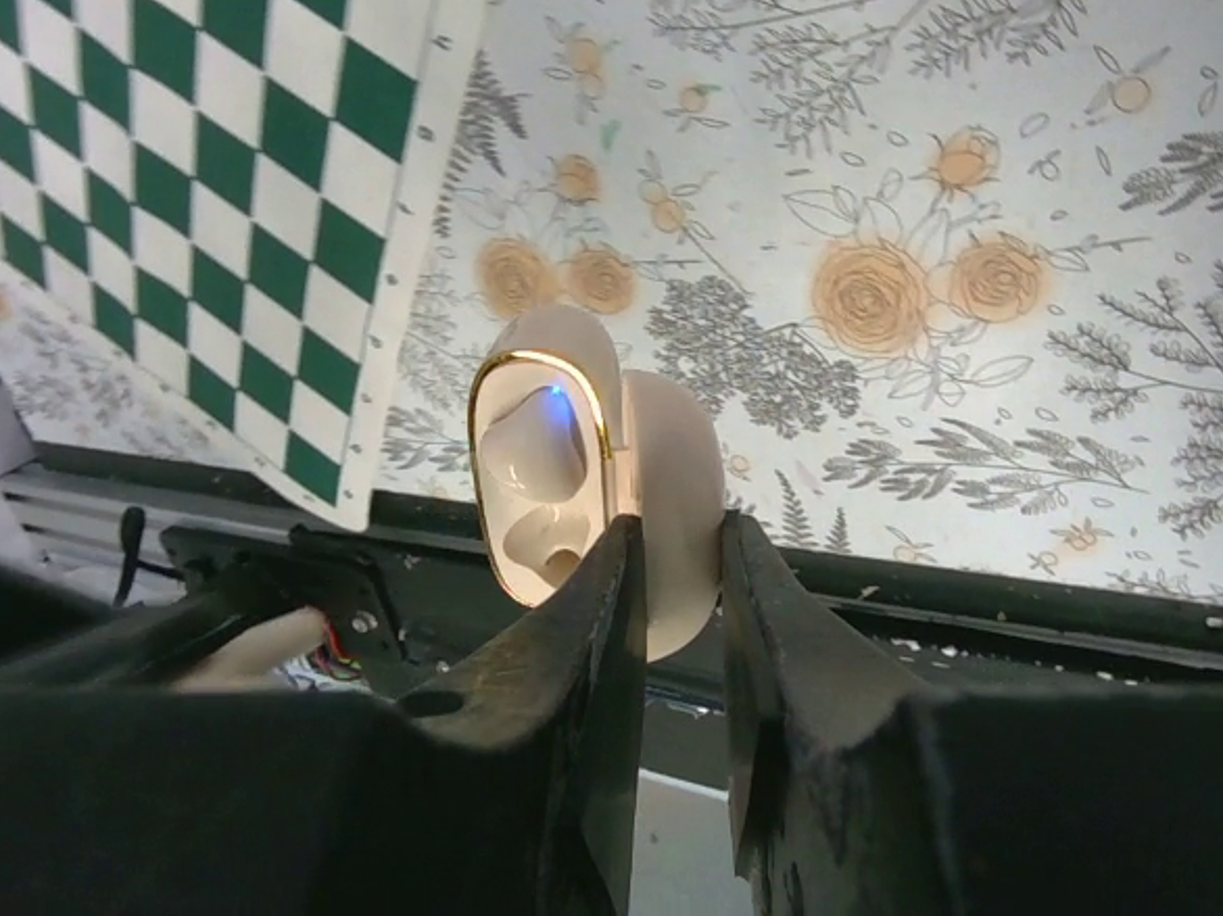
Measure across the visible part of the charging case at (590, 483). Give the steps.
Actual size ≈ 4.2 cm
Opposite edges: (474, 483), (723, 483)
Size in the image = 723 - 474 = 249 px
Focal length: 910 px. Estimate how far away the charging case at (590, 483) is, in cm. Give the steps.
Depth = focal length · actual size / size in the image = 910 · 4.2 / 249 = 15.3 cm
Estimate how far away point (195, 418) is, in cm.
52.4
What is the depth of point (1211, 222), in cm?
24.9
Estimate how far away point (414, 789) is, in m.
0.037
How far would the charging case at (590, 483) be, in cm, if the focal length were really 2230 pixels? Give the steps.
Depth = focal length · actual size / size in the image = 2230 · 4.2 / 249 = 37.6 cm
